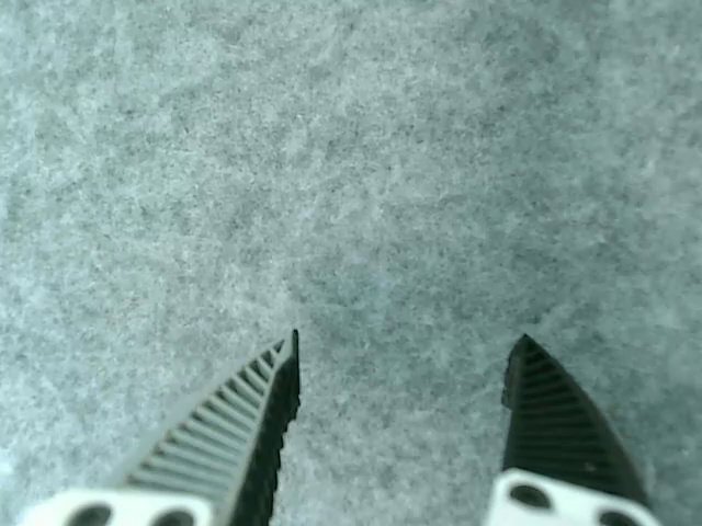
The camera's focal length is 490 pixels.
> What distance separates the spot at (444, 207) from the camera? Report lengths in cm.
approximately 14.4 centimeters
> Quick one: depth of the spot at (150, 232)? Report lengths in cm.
approximately 15.0 centimeters
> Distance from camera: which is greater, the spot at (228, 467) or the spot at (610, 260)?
the spot at (610, 260)
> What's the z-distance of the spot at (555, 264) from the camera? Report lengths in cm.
approximately 14.1 centimeters
